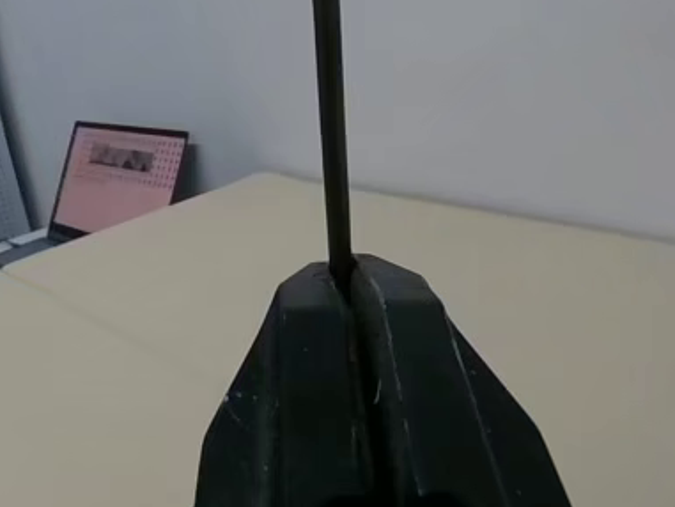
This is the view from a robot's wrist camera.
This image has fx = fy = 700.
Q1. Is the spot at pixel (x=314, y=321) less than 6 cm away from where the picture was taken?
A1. no

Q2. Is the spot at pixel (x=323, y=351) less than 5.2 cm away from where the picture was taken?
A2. no

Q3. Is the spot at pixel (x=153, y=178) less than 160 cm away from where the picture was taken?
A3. yes

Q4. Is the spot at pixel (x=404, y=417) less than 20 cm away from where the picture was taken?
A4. yes

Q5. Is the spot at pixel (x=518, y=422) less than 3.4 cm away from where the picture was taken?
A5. no

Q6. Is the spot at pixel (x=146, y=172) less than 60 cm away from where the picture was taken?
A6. no

